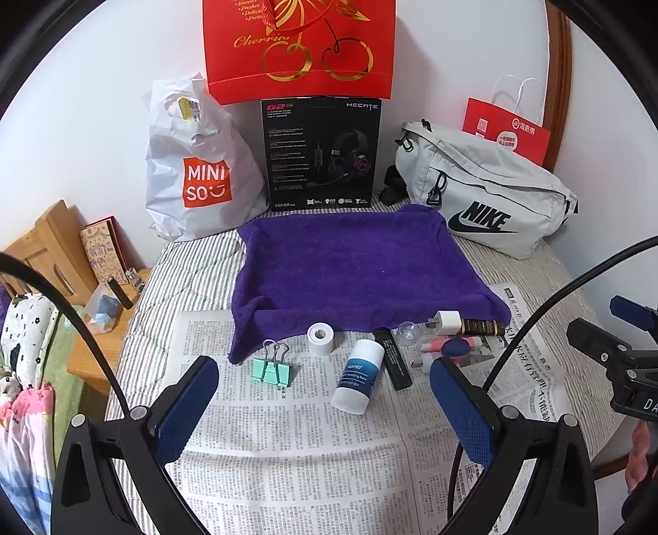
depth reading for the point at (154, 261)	655 mm
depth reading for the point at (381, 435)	217 mm
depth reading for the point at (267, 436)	218 mm
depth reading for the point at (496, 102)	397 mm
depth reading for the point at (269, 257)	386 mm
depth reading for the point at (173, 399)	69 mm
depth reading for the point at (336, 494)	174 mm
